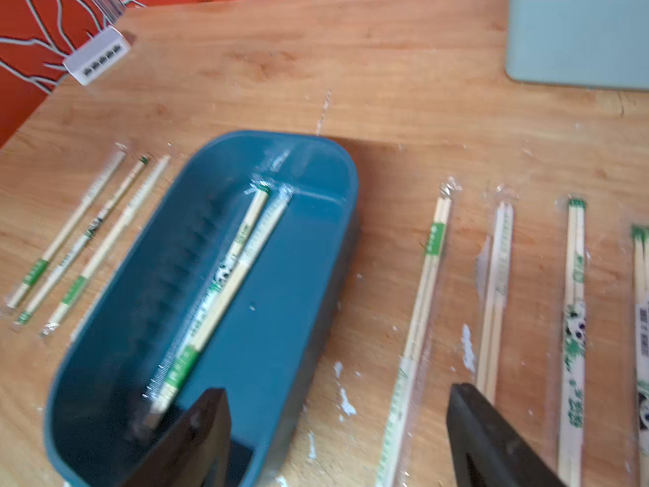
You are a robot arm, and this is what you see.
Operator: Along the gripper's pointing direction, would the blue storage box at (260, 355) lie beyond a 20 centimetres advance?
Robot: no
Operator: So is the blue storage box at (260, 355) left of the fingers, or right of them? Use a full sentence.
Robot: Relative to my fingers, the blue storage box at (260, 355) is on my left.
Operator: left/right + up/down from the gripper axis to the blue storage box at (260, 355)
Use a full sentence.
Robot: The sideways and vertical offset from the gripper's axis to the blue storage box at (260, 355) is 6.2 centimetres to the left and 12.0 centimetres down.
